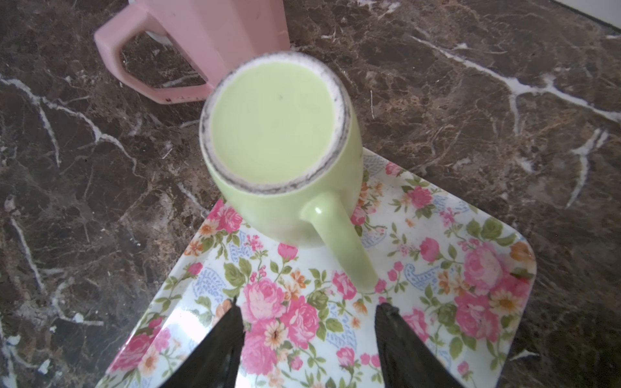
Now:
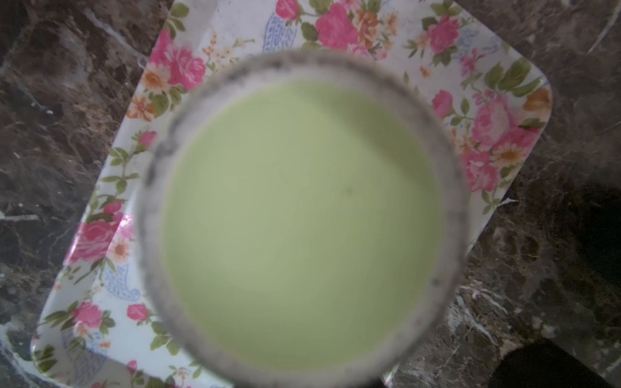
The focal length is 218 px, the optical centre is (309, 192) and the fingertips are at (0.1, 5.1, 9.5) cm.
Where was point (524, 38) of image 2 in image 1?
[497, 196]
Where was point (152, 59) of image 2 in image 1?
[209, 216]
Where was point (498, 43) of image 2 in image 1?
[466, 206]
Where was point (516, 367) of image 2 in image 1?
out of view
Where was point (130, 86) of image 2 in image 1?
[192, 228]
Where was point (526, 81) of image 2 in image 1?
[503, 234]
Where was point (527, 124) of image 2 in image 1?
[517, 272]
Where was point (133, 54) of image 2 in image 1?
[199, 208]
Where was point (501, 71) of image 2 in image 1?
[478, 225]
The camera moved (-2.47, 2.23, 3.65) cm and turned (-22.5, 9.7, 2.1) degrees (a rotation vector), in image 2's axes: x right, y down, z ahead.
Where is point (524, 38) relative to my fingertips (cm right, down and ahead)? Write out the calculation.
Match in image 1: (497, 196)
Lens distortion: small
With the camera's turn undone = (497, 196) rotated by (22.5, -9.7, -2.1) degrees = (450, 105)
Disparity in x = 450 - 524 = -74 px
Pixels from centre = 450 - 309 = 141 px
Depth = (focal length * move right - pixels from centre * move ahead) / disparity = (218 * (-2.47) - 141 * 3.65) / (-74) = (-538.46 - 514.65) / (-74) = -1053.11 / (-74) = 14.2 cm
Right of the camera ≈ 14.1 cm
Down from the camera ≈ -9.4 cm
Offset = (right, down, depth) - fingertips = (14.1, -9.4, 14.2) - (0.1, 5.1, 9.5) = (14.0, -14.5, 4.7) cm
Is that point where the fingertips would close? no
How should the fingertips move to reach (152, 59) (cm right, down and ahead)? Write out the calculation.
Match in image 1: (209, 216)
Lens distortion: small, but non-square pixels can throw off triangulation
Depth ≈ 11.3 cm
Right of the camera ≈ -8.2 cm
Down from the camera ≈ -6.5 cm
Offset = (right, down, depth) - fingertips = (-8.2, -6.5, 11.3) - (0.1, 5.1, 9.5) = (-8.3, -11.6, 1.8) cm
Is that point where the fingertips would close? no
